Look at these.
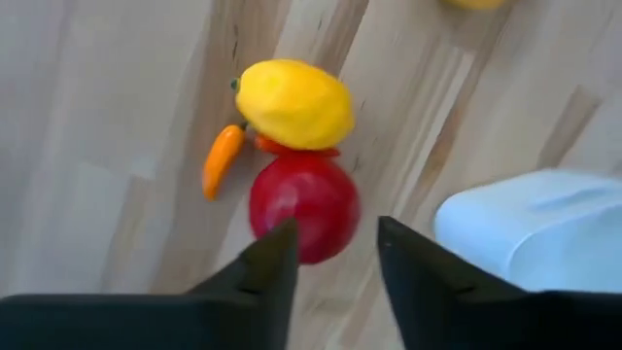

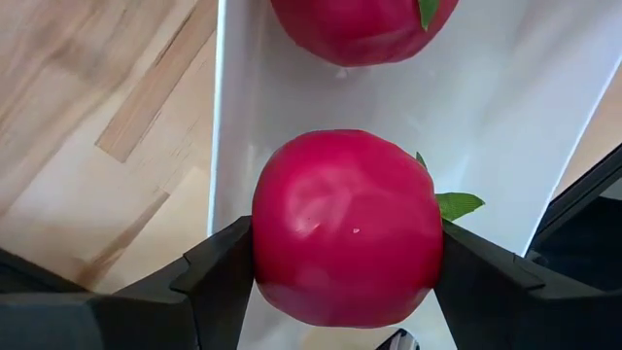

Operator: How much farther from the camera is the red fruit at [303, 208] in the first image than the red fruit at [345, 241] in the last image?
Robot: 90 millimetres
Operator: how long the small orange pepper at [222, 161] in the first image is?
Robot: ~50 millimetres
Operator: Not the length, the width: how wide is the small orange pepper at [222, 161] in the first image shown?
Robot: ~15 millimetres
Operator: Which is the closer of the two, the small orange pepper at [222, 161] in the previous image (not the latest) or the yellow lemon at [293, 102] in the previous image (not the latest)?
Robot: The yellow lemon
